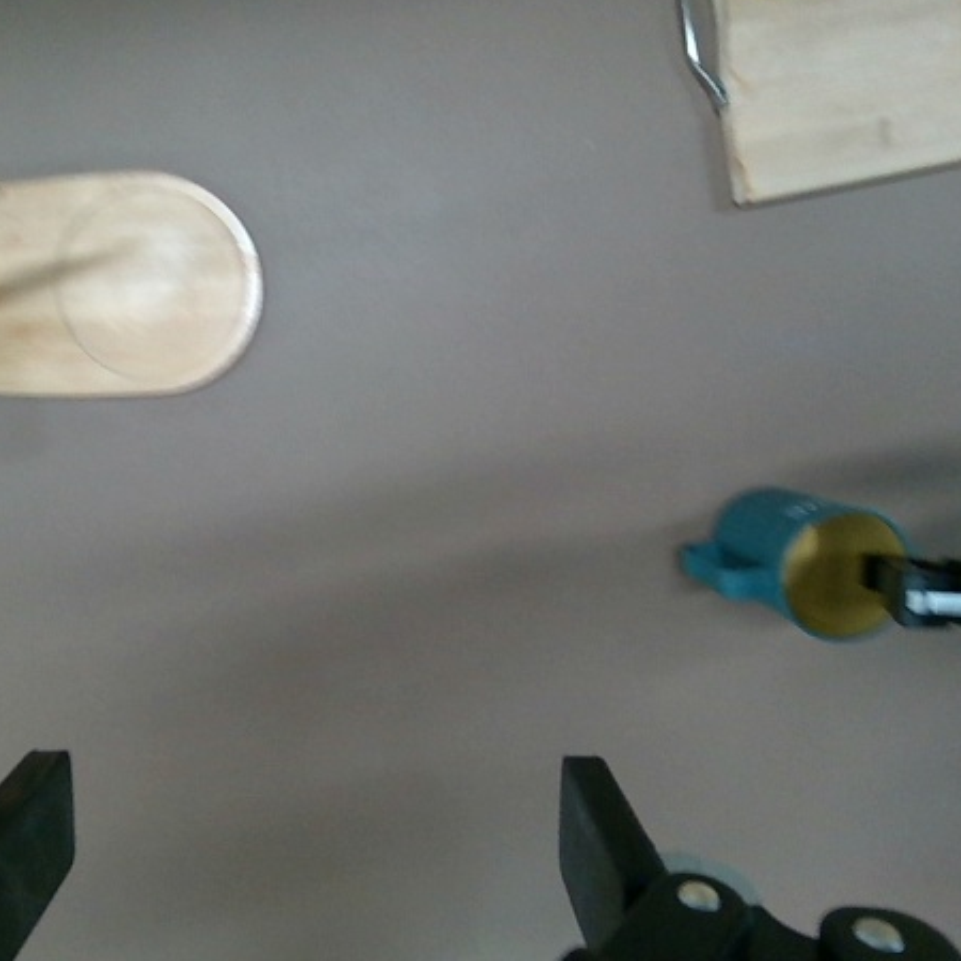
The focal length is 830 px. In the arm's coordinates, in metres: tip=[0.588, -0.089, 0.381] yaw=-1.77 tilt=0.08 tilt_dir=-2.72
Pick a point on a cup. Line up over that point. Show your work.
Cup: at (782, 552)
Going straight down, the gripper lands at: (328, 462)
Gap right in the image ≈ 0.261 m
Gap up in the image ≈ -0.045 m
Image right, in the arm's axes = (cos(yaw), sin(yaw)) = (cos(-1.77), sin(-1.77)) = (-0.198, -0.980)
Image up, in the arm's axes = (-sin(yaw), cos(yaw)) = (0.980, -0.198)
Move = gap right × image right + gap up × image up = 0.261 × (-0.198, -0.980) + (-0.045) × (0.980, -0.198) = (-0.096, -0.247) m
New position = tip + move = (0.588, -0.089) + (-0.096, -0.247) = (0.492, -0.336) m
Distance to move = √((-0.096)² + (-0.247)²) = 0.265 m
Lined up before moving (within 0.02 m)? 0.265 ≥ 0.02, so no
